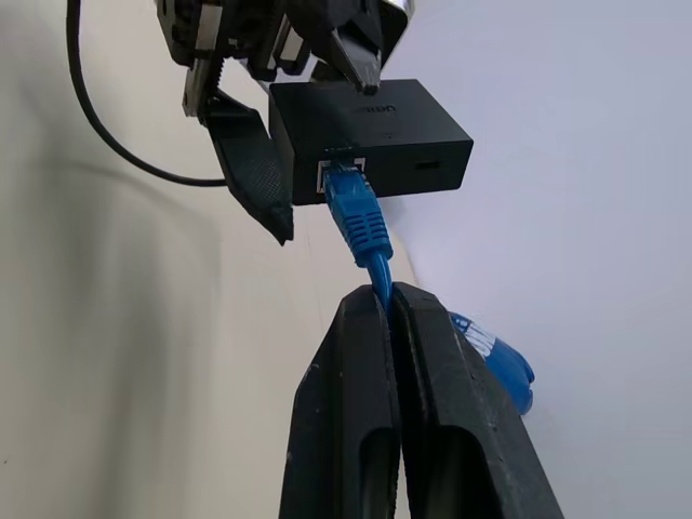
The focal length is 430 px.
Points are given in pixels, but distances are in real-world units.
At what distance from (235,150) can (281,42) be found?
1.92 inches

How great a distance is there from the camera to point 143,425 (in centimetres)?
18.4

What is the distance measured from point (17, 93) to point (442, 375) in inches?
10.42

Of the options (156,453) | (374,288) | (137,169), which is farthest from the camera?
(137,169)

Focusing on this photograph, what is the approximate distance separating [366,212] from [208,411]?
16.4cm

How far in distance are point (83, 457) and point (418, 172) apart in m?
0.16

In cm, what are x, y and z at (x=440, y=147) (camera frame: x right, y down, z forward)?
(3.2, -3.6, 13.7)

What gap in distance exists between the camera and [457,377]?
0.212ft

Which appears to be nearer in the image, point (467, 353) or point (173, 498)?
point (467, 353)

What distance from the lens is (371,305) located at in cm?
7.9

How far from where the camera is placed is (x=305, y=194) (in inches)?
5.18

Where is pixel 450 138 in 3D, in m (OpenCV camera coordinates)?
(0.036, -0.039, 0.138)

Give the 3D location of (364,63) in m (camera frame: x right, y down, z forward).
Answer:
(0.007, -0.053, 0.116)

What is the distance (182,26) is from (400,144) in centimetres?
9.5

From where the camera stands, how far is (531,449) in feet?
0.20

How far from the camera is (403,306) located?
0.08m

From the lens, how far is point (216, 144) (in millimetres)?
183

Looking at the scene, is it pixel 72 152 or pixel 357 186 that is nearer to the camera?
pixel 357 186

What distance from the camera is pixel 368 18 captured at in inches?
4.71

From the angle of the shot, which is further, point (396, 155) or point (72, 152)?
point (72, 152)

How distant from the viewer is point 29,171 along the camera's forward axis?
8.07 inches

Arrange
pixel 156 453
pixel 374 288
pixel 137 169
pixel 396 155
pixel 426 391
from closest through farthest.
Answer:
pixel 426 391 < pixel 374 288 < pixel 396 155 < pixel 156 453 < pixel 137 169

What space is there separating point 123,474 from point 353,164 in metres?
0.15
